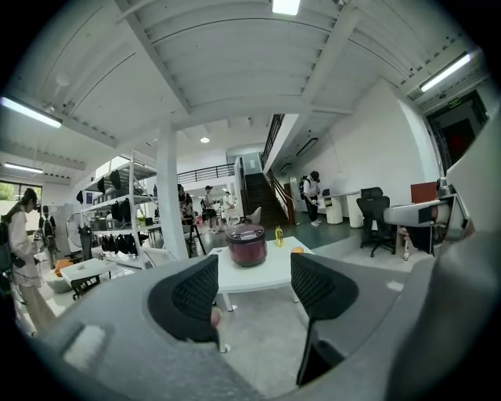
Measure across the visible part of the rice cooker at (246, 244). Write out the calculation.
True size ≈ 21.2 cm
Edges: (229, 247), (265, 242)
Size in pixels = √((265 - 229)² + (247 - 242)²) = 36 px
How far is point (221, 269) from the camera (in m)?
0.66
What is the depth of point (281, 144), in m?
3.18
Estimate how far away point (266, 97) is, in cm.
156.6
